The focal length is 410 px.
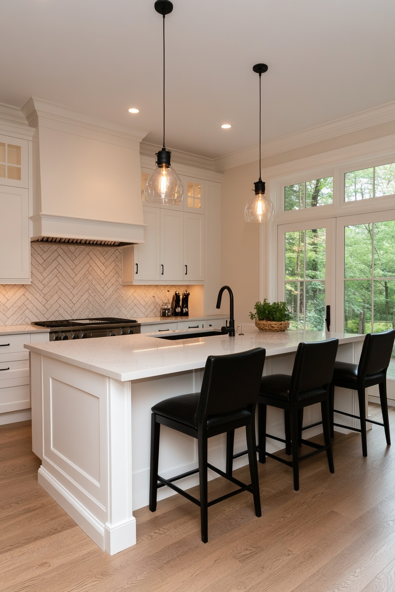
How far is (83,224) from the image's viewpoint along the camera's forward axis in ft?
13.2

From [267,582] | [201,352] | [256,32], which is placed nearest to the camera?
[267,582]

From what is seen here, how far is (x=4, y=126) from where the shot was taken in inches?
149

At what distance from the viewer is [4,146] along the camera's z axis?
382 cm

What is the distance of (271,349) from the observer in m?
2.43

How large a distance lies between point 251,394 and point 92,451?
2.73 feet

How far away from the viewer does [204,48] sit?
114 inches

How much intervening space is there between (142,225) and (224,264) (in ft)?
4.90

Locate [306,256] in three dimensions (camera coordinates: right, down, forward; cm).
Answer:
(123, -45, 464)

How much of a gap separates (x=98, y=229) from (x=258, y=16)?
2.36 metres

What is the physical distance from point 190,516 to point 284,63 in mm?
3133

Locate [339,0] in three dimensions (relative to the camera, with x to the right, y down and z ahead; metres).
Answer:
(0.84, -1.74, 2.42)

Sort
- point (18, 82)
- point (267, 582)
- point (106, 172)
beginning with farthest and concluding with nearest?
1. point (106, 172)
2. point (18, 82)
3. point (267, 582)

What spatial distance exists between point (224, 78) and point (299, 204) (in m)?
1.86

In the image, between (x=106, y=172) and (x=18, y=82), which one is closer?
(x=18, y=82)

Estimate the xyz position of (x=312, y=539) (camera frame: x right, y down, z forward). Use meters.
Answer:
(0.55, 1.16, 1.95)

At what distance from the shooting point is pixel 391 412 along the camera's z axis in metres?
3.82

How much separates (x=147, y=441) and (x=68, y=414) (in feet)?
1.48

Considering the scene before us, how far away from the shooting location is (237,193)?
5.36m

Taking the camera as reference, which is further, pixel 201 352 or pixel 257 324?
pixel 257 324

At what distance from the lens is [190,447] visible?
2.46 metres

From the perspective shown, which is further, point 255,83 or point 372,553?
point 255,83

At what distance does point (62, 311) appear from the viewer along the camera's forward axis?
4.46 meters
